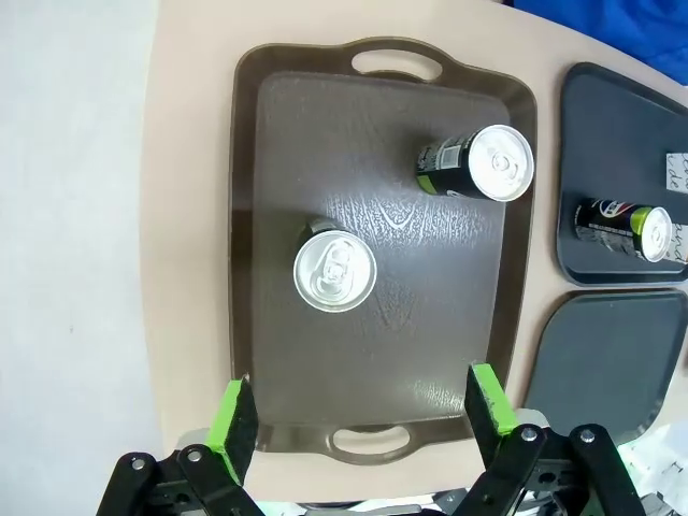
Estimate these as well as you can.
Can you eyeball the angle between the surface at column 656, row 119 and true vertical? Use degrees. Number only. 85
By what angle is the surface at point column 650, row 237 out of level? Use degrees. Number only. 3
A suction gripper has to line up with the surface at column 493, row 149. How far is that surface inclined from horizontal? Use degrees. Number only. 4
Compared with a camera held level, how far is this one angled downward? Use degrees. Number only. 77
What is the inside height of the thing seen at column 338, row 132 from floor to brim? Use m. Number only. 0.02
